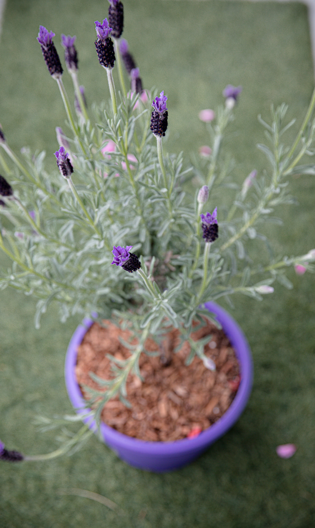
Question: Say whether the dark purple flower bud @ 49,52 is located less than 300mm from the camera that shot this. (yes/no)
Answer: No.

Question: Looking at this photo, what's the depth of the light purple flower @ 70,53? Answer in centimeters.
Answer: 52.6cm.

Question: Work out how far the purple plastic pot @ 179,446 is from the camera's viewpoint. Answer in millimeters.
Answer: 664mm.

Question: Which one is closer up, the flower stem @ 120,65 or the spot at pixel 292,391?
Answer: The flower stem @ 120,65.

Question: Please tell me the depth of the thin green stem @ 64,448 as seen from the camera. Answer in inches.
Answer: 24.6in.

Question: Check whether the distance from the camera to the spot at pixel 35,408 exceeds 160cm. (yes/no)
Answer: No.

